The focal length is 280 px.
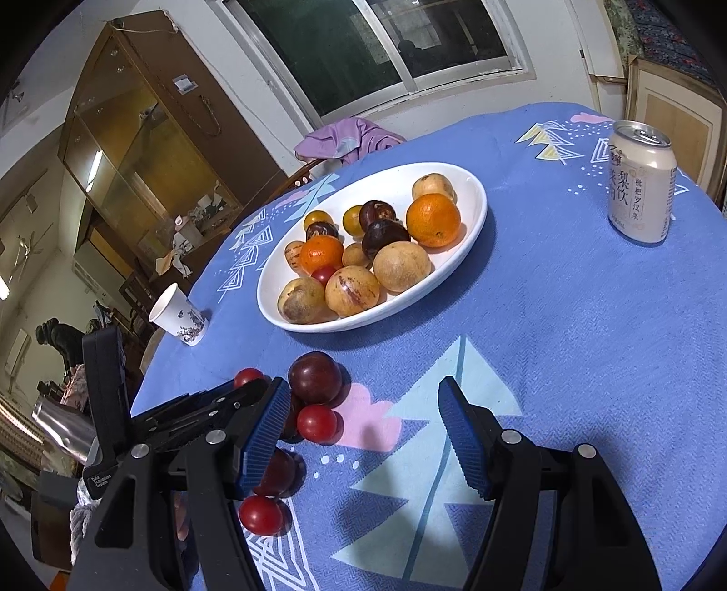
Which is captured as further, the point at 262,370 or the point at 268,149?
the point at 268,149

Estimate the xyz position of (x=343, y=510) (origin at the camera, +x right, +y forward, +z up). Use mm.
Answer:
(-14, 144, -127)

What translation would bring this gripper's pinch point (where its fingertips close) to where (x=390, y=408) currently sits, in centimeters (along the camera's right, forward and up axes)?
(1.5, 4.8, -2.9)

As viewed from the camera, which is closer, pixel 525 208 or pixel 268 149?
pixel 525 208

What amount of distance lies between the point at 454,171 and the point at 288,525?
35.6 centimetres

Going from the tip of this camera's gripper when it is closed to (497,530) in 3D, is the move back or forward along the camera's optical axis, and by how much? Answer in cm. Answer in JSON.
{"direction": "back", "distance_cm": 8.7}

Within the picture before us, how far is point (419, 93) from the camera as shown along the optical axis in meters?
1.009

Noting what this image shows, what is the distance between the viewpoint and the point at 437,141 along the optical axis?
1.357 feet

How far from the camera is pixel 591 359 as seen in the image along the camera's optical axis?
0.417 feet

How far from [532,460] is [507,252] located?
0.615ft

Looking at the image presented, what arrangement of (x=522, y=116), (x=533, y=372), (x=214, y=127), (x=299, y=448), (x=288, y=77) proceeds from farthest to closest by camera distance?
1. (x=288, y=77)
2. (x=214, y=127)
3. (x=522, y=116)
4. (x=299, y=448)
5. (x=533, y=372)

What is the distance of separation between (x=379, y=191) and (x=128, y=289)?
6.564ft

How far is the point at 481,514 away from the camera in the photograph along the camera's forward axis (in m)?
0.108

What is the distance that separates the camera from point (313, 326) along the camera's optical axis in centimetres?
20.4

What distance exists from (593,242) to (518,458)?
0.670ft

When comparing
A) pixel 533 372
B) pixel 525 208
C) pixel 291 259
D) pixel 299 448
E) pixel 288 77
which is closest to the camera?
pixel 533 372

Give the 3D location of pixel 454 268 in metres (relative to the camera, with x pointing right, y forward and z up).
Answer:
(0.063, 0.189, 0.029)

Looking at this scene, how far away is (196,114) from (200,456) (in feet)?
4.562

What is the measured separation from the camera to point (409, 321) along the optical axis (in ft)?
0.705

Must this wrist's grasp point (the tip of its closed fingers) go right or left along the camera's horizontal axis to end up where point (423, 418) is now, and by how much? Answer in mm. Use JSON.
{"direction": "right", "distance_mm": 35}

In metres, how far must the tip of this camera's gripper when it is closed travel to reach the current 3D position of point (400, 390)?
0.060

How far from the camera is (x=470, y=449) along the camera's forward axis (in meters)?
0.078

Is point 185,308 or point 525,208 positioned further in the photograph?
point 185,308

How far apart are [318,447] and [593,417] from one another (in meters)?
0.181

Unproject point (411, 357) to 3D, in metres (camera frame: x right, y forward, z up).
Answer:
(0.033, 0.195, -0.033)

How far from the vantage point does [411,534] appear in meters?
0.117

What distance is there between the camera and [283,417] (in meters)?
0.109
